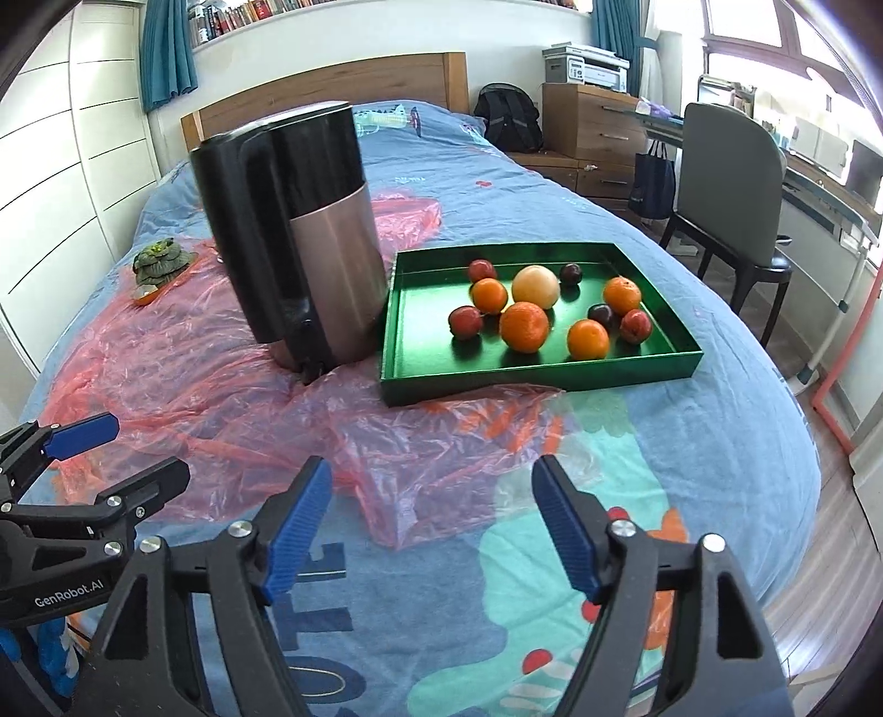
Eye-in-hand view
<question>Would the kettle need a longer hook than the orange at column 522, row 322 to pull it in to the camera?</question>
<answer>no</answer>
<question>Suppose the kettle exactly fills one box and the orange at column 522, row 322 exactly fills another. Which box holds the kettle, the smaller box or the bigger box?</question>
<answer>the bigger box</answer>
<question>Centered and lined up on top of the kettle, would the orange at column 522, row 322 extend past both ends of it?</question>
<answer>no</answer>
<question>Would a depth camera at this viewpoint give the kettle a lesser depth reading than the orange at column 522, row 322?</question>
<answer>yes</answer>
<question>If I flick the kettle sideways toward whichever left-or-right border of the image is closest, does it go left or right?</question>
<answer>left</answer>
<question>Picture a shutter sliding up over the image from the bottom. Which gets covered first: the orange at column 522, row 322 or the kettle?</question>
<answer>the orange</answer>
